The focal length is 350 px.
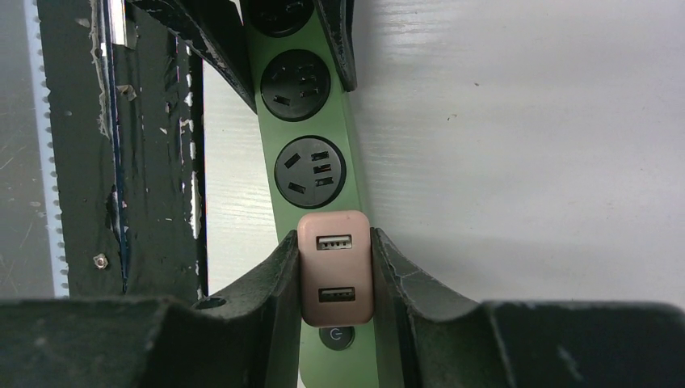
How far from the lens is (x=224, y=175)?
236mm

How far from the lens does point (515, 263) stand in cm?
20.9

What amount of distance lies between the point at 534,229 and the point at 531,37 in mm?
108

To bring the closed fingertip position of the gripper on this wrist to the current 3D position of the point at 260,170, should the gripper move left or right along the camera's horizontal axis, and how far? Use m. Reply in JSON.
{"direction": "left", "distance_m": 0.051}

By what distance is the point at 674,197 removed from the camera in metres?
0.188

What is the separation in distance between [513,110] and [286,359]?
183 millimetres

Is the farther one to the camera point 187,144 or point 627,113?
point 187,144

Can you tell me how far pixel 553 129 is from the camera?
195 mm

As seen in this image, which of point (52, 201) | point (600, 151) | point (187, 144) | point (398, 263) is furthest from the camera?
point (52, 201)

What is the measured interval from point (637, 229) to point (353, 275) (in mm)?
177

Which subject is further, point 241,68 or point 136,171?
point 136,171

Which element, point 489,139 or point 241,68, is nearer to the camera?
point 241,68

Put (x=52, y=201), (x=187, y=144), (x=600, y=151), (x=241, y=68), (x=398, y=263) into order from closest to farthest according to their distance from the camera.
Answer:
(x=398, y=263)
(x=241, y=68)
(x=600, y=151)
(x=187, y=144)
(x=52, y=201)

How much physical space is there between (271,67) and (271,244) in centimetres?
11.6

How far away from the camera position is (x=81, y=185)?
254 mm

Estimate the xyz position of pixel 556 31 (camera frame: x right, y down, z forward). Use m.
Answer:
(0.117, -0.089, 0.188)

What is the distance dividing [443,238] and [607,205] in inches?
3.61

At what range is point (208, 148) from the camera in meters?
0.235

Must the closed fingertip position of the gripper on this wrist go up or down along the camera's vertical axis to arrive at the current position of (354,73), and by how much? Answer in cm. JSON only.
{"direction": "up", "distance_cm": 8.1}

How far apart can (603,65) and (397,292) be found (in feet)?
0.621

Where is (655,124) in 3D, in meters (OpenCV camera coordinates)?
(0.168, -0.038, 0.185)

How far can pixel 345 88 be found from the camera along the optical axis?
0.183m

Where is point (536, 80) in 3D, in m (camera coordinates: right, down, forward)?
(0.109, -0.064, 0.193)

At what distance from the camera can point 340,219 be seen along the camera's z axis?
0.126 meters

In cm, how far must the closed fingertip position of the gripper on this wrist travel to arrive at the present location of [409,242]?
8.3

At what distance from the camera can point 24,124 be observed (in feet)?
0.843

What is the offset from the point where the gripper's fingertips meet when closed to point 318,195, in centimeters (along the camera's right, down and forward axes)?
(-0.9, -1.7, 2.3)
